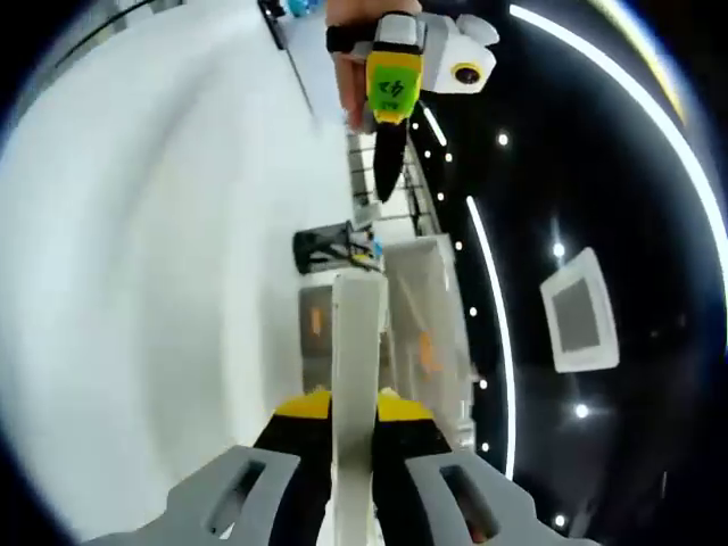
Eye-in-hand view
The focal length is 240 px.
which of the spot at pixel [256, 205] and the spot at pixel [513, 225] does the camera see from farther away spot at pixel [513, 225]
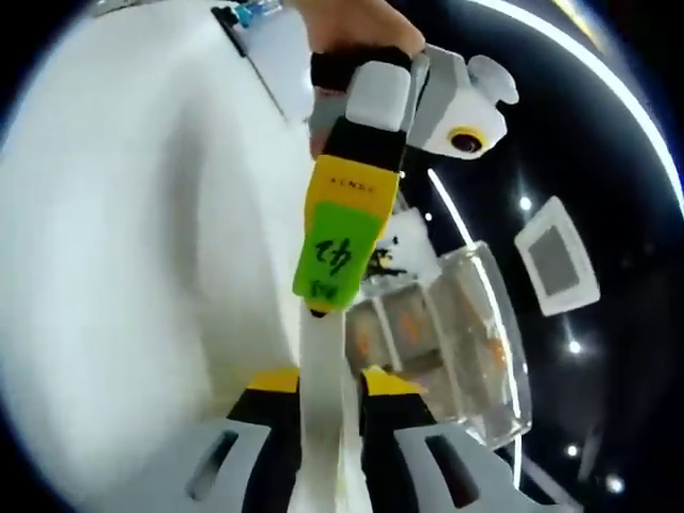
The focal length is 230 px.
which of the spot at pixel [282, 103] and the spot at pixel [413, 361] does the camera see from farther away spot at pixel [282, 103]
